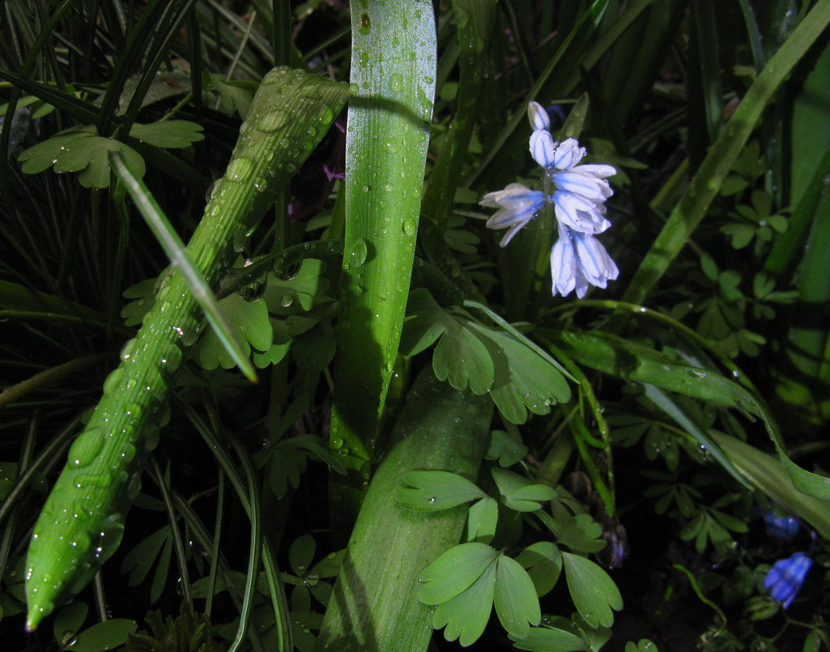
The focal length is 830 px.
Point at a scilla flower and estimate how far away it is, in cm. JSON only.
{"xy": [567, 205], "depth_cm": 18.4}
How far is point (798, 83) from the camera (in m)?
0.25
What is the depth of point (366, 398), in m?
0.18
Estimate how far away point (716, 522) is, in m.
0.23
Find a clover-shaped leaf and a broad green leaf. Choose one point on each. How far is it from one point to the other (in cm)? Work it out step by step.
Clover-shaped leaf: at (80, 157), depth ≈ 16.8 cm
Broad green leaf: at (436, 491), depth ≈ 16.8 cm
Difference across the image ≈ 9.8 cm
Depth difference = 16.8 − 16.8 = 0.0 cm
Total distance = √(difference across the image² + depth difference²) = √(9.8² + 0.0²) = 9.8 cm
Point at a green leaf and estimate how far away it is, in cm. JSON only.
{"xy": [521, 377], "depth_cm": 18.0}
